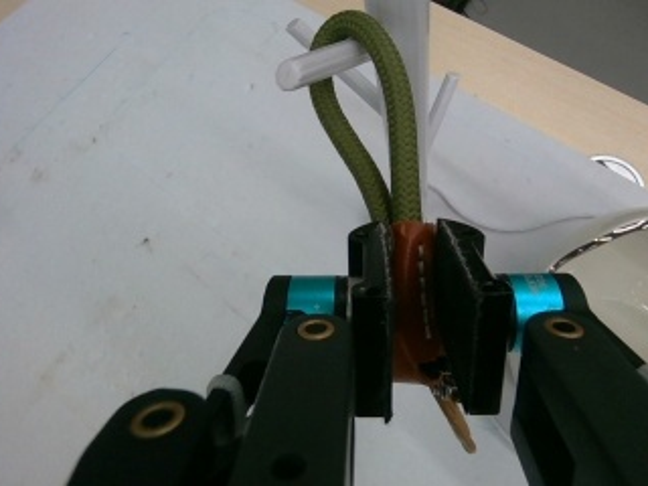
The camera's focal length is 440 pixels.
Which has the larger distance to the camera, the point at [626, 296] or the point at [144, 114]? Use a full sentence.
Measured from the camera, the farther of the point at [626, 296] and the point at [144, 114] is the point at [144, 114].
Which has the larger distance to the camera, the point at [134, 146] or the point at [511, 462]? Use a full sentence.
Measured from the camera, the farther of the point at [134, 146] and the point at [511, 462] is the point at [134, 146].
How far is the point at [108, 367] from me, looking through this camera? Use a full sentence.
The camera sees the point at [108, 367] at a depth of 32.6 cm.
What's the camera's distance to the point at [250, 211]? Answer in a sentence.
The distance from the camera to the point at [250, 211] comes out to 34.2 cm.
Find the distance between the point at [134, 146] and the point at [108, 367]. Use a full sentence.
Taking depth into account, the point at [134, 146] and the point at [108, 367] are 18.0 cm apart.
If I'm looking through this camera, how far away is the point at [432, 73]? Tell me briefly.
The depth of the point at [432, 73] is 35.7 cm.
